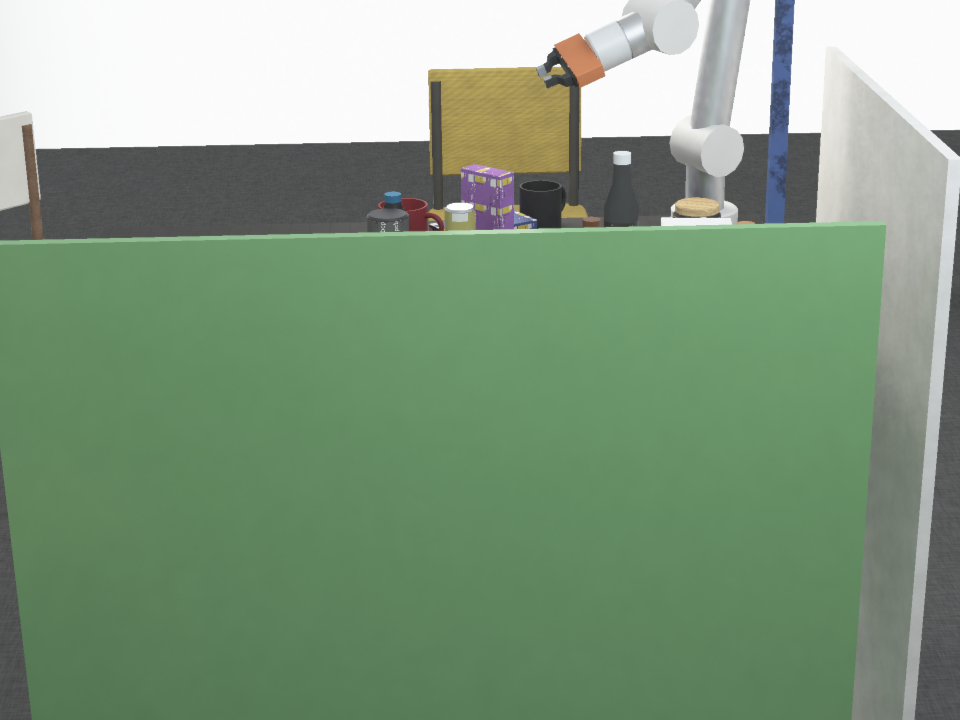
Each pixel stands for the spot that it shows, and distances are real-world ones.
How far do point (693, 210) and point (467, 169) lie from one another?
0.409 meters

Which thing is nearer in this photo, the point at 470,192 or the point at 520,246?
the point at 520,246

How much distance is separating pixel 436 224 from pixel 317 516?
2.676ft

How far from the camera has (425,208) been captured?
3314 mm

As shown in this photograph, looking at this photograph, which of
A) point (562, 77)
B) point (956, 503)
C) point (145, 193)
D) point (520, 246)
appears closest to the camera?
point (520, 246)

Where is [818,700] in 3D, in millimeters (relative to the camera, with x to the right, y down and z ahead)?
(538, 541, 2882)

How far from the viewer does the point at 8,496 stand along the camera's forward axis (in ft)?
8.875

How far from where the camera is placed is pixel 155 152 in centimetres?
754.9

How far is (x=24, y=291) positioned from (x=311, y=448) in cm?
47.3

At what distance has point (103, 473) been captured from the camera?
8.849 ft

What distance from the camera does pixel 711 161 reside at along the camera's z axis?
3.382 m

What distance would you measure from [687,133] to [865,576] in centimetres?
88.2

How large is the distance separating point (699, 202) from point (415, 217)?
0.514m

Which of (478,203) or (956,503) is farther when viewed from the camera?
(956,503)

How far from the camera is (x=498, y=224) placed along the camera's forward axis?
126.07 inches

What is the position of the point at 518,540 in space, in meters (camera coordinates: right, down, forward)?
(0.059, 0.275, 2.761)

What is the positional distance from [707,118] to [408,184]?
3.730 meters

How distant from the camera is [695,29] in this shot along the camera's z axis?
319.9 centimetres

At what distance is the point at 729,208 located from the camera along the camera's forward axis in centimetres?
346.1

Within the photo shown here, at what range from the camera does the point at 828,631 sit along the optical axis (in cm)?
283.7

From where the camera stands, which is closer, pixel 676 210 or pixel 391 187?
pixel 676 210

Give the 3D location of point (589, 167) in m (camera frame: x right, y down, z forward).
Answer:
(0.437, -0.768, 7.239)

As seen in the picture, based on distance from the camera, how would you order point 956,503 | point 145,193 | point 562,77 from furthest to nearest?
point 145,193 → point 956,503 → point 562,77
